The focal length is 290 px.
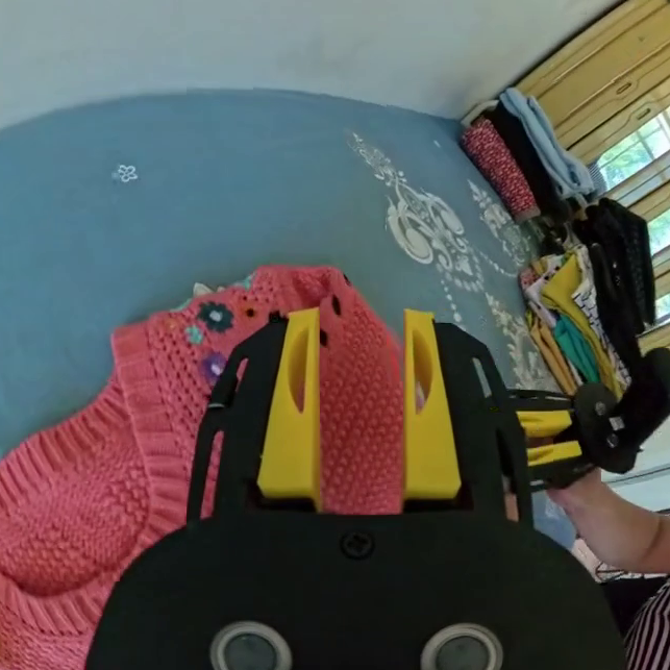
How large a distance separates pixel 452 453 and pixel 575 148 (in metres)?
1.436

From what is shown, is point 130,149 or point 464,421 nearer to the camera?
point 464,421

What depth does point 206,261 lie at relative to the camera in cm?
20.1

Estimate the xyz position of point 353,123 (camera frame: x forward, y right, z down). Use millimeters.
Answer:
(417, 26, -357)

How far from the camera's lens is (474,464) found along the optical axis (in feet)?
0.211

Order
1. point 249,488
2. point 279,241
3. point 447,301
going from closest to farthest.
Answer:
1. point 249,488
2. point 279,241
3. point 447,301

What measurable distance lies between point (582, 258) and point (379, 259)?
0.488 meters

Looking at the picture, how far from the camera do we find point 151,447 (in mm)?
134

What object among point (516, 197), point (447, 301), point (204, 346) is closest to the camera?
point (204, 346)

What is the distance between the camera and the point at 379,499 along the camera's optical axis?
0.176m

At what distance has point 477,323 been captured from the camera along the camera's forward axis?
14.76 inches

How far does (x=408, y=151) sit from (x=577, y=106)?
0.999 metres

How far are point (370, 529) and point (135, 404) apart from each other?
14.5 cm

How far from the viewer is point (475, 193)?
2.019 ft

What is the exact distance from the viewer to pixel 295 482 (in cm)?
6.5

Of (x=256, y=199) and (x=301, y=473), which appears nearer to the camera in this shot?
(x=301, y=473)

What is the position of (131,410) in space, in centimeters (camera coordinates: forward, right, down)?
(13.6, -11.1, 4.1)

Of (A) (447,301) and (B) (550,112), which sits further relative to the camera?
(B) (550,112)

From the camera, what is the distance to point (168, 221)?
0.631 feet

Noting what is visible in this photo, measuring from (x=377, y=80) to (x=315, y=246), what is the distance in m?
0.491

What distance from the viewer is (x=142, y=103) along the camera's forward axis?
0.678 ft

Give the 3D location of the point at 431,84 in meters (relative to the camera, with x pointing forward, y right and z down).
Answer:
(0.572, 0.245, -0.662)

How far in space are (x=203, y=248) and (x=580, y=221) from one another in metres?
1.060
